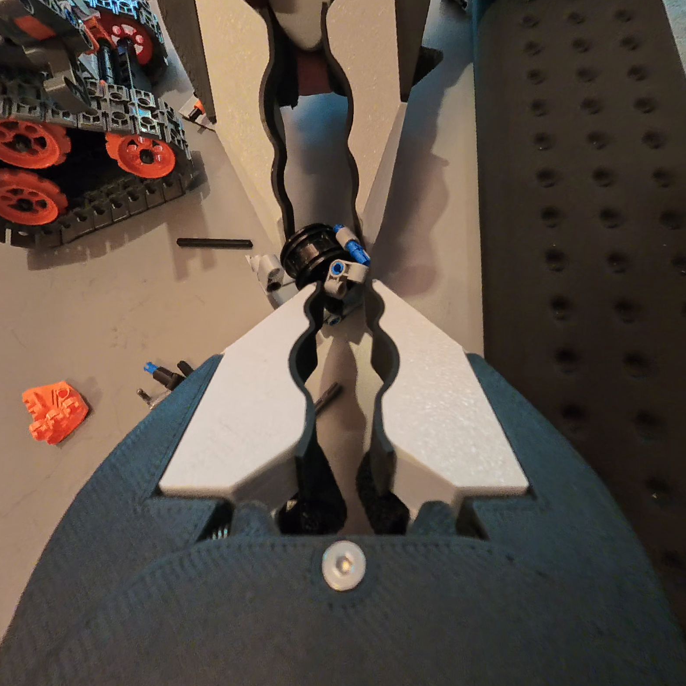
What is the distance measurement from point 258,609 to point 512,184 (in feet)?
0.60

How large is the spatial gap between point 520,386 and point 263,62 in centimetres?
15.6

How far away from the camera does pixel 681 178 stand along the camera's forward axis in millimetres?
146

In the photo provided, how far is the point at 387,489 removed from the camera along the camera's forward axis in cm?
7.8

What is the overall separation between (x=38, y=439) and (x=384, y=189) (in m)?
0.20

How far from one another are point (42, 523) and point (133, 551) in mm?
173

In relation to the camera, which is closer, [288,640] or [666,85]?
[288,640]

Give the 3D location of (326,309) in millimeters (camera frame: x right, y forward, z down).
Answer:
(-7, 167, -17)

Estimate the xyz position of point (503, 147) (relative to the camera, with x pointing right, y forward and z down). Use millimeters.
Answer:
(80, 168, -99)

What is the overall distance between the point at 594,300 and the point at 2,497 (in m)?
0.29

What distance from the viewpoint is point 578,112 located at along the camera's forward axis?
6.40 inches

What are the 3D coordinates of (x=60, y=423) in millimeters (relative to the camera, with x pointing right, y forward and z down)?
(-141, 181, 39)

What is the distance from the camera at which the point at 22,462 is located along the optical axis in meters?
0.19

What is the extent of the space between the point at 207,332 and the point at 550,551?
0.575 ft

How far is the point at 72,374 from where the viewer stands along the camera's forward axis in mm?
199

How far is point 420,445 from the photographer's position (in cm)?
7.2

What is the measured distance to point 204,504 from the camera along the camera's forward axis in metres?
0.06

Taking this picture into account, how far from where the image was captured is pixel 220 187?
0.22 meters

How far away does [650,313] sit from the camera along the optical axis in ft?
0.44
